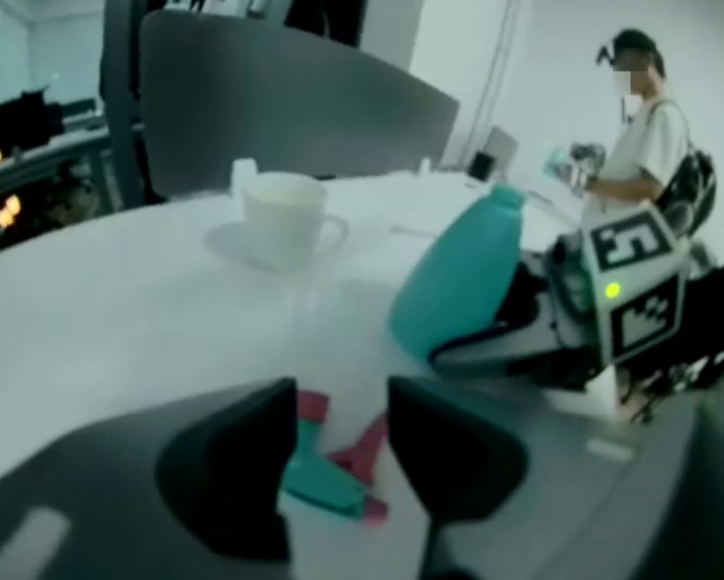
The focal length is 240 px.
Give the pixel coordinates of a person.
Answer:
(642, 159)

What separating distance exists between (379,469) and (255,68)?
1.406 ft

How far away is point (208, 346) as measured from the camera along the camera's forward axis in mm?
155

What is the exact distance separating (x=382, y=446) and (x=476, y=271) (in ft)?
0.419

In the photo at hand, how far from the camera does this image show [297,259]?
8.72 inches

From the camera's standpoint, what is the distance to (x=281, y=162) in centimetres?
34.2

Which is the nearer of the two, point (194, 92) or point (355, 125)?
point (194, 92)

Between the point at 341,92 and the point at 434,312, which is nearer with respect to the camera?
the point at 434,312

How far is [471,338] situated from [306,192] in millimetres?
199

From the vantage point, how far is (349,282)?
248 mm

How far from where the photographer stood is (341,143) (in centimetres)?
40.1

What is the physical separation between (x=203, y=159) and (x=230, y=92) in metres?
0.096

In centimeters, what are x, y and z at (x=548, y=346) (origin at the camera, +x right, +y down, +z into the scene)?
(12.2, 3.9, 13.7)

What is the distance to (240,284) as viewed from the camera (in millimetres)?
205

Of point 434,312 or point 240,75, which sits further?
point 240,75

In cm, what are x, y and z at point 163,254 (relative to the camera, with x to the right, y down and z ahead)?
(-20.8, -3.3, 20.1)

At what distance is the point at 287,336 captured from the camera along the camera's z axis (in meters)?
0.183

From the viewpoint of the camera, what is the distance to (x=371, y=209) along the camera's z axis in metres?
0.397
